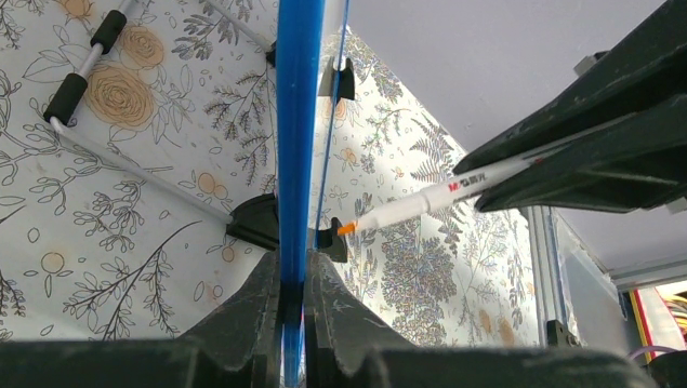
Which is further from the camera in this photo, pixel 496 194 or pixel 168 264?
pixel 168 264

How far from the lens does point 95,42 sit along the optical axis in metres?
0.228

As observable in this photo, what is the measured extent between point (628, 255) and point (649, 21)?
71.9cm

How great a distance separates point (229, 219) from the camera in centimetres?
25.9

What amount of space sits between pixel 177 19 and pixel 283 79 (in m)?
0.251

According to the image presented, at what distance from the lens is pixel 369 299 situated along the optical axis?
0.327 meters

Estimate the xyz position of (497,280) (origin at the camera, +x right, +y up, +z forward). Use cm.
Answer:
(15.6, -8.9, 48.7)

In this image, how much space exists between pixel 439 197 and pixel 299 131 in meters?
0.110

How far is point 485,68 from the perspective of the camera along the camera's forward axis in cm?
54.4

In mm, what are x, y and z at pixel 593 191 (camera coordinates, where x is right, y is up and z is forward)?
(101, 1, 197)

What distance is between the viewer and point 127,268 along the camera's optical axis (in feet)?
0.677

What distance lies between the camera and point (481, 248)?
0.490 metres

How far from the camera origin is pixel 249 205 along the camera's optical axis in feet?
0.877

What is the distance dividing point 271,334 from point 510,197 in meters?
0.124

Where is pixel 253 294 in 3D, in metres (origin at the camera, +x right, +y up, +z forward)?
(-0.020, -0.022, 0.102)

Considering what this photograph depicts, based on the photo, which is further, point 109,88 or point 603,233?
point 603,233

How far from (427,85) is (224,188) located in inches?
14.14

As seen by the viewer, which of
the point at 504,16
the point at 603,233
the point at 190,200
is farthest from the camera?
the point at 603,233

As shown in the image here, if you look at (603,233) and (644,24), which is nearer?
(644,24)

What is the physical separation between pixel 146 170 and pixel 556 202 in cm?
19.2

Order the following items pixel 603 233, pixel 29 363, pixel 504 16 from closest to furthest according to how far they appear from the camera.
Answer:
pixel 29 363
pixel 504 16
pixel 603 233

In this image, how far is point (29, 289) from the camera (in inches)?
6.84

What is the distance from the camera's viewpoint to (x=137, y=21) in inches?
10.35
